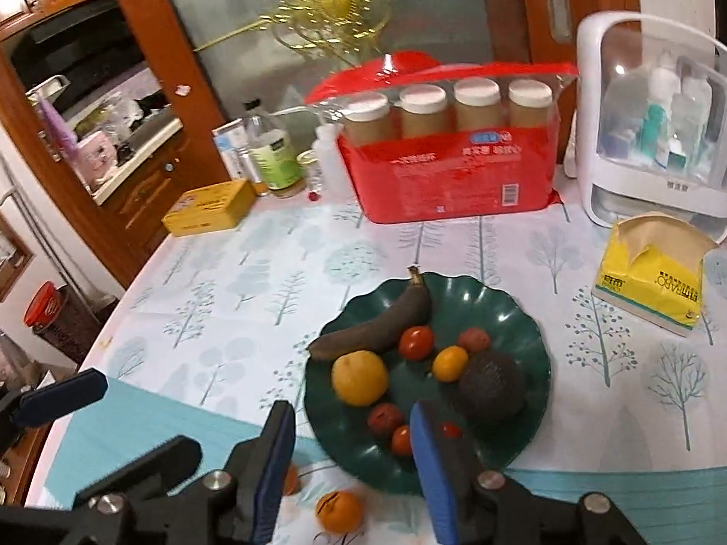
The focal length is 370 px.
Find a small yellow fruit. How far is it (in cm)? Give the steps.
Position in the image: (358, 374)
Opposite edges: (333, 388), (386, 370)
Apparent size = √((386 − 333)² + (388 − 370)²) = 56 px
Actual size ≈ 5.1 cm
Distance from the camera = focal length × actual size ÷ apparent size = 370 × 5.1 ÷ 56 = 33.7 cm
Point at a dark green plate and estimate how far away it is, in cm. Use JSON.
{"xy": [462, 301], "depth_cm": 38.3}
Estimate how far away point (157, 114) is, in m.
1.390
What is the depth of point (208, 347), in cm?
46.2
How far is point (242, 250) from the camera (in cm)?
57.8
